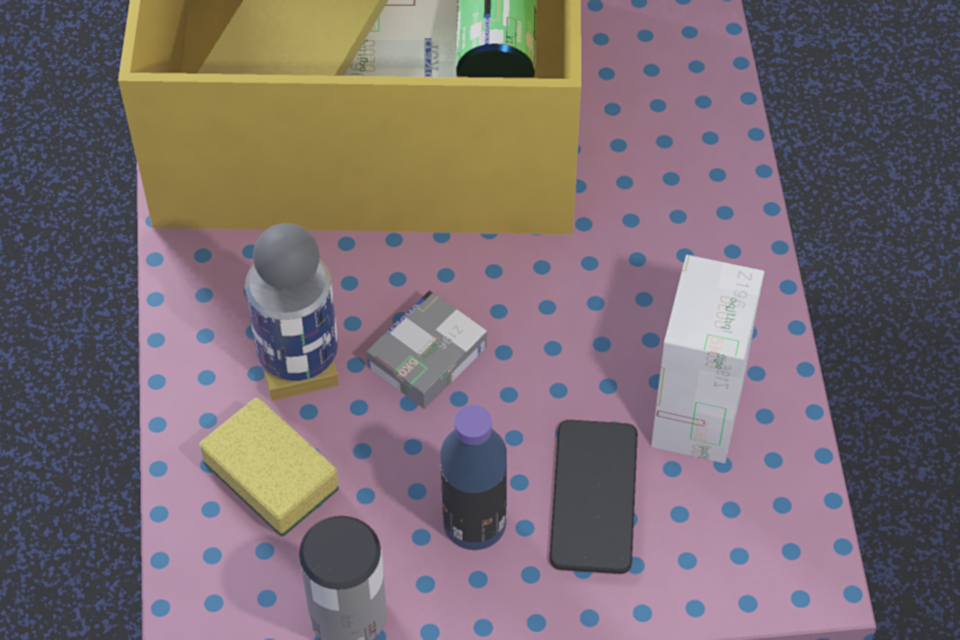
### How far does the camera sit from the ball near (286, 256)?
The camera is separated from the ball near (286, 256) by 180 centimeters.

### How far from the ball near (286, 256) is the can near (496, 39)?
The distance separating the can near (496, 39) and the ball near (286, 256) is roughly 33 centimeters.

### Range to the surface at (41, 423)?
The range from the camera to the surface at (41, 423) is 297 centimeters.

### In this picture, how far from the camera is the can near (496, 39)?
The can near (496, 39) appears at a camera distance of 198 centimeters.

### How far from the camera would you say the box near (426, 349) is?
The box near (426, 349) appears at a camera distance of 193 centimeters.

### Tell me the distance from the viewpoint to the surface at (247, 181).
From the viewpoint of this photo, the surface at (247, 181) is 197 centimeters away.

